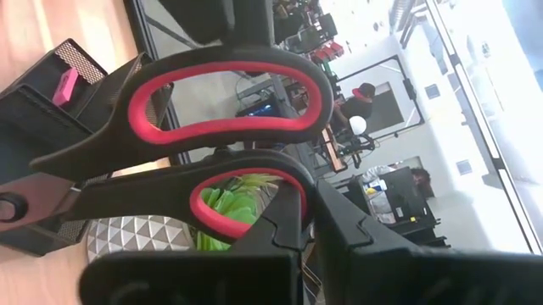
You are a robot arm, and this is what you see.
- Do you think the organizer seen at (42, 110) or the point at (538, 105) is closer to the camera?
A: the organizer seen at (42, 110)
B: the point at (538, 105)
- A: the organizer seen at (42, 110)
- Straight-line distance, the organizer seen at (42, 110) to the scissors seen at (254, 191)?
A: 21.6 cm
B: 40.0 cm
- A: 21.6 cm
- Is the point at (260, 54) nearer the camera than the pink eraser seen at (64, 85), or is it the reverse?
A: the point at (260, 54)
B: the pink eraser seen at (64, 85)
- A: the point at (260, 54)
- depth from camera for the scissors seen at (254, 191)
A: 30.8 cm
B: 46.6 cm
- A: 30.8 cm
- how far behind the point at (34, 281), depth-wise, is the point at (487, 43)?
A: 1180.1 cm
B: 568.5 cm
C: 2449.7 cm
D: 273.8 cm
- D: 273.8 cm
